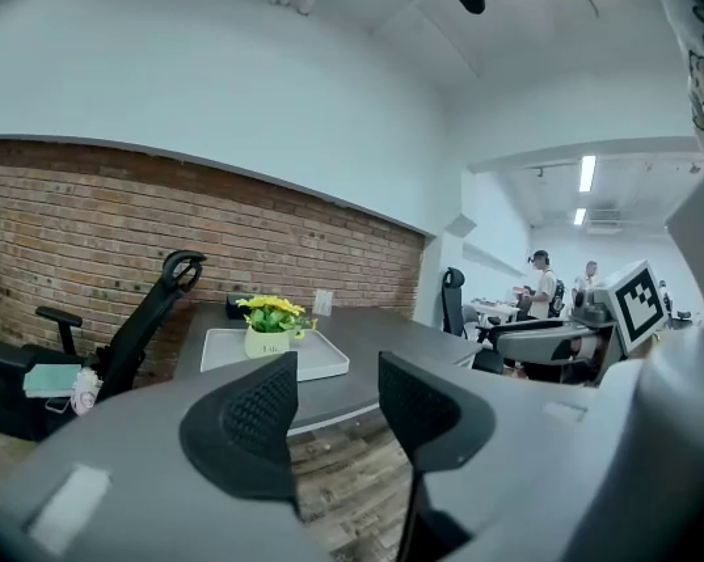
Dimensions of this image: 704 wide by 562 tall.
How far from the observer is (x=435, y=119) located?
4.955ft

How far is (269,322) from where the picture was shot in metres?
0.49

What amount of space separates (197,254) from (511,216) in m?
4.68

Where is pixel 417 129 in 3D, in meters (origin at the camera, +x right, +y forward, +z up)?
(0.582, 1.369, 1.277)

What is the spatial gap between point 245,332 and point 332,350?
0.29 meters

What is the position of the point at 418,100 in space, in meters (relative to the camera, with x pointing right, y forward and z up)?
(0.647, 1.347, 1.632)

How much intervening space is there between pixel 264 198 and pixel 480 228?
2.47 m

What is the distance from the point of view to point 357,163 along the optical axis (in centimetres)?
107.8

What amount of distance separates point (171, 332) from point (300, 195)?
100.8 cm

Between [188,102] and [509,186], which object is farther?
[509,186]

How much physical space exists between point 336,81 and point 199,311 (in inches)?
59.73

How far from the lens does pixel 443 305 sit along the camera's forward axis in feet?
4.91

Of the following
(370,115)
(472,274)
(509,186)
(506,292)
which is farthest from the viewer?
(506,292)

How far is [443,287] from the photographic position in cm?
148.4

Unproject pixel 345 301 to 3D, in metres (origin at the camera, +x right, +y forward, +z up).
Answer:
(-0.043, 1.342, -0.143)

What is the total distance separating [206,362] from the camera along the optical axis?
392mm

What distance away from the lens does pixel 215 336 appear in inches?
20.83

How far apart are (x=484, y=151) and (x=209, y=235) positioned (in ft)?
6.98

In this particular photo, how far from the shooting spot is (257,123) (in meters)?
0.71

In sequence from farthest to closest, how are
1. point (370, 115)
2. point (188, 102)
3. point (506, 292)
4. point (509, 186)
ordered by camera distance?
point (506, 292) > point (509, 186) > point (370, 115) > point (188, 102)

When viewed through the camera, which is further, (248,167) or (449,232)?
(449,232)

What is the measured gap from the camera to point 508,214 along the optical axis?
3.03 meters

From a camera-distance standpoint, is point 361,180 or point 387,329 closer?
point 387,329
